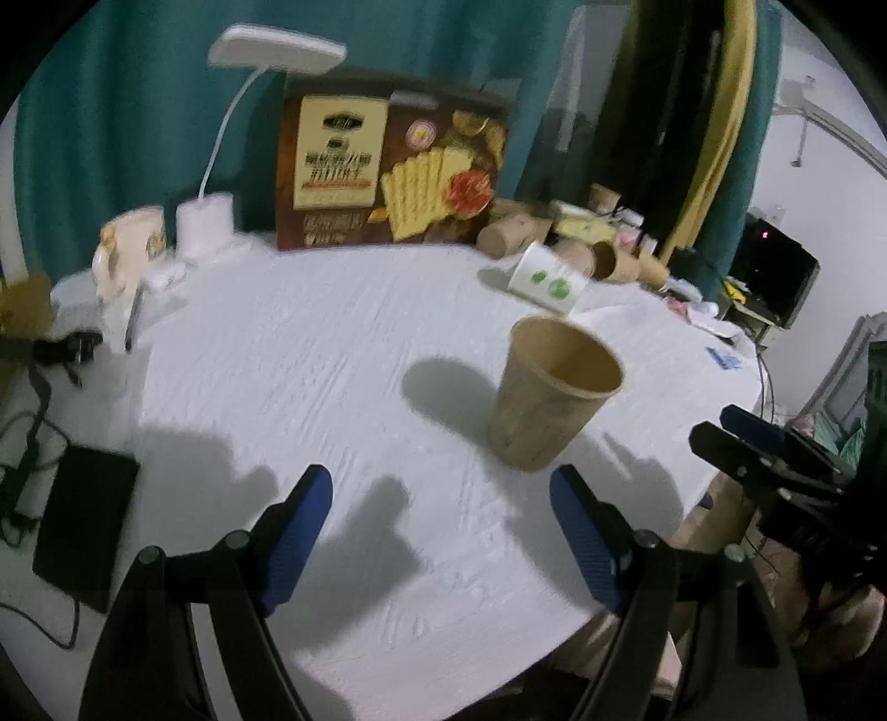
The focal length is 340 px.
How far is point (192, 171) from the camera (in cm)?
33.6
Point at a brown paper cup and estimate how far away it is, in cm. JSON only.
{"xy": [546, 381], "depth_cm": 16.6}
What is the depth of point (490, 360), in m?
0.312
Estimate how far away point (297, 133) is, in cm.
31.0
